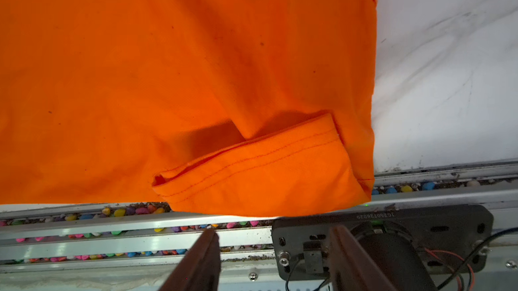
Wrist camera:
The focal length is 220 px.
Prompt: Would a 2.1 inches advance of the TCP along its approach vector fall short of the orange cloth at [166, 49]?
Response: yes

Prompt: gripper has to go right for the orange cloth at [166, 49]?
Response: no

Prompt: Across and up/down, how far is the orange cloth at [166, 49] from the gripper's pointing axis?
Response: left: 3.3 inches, then up: 2.0 inches

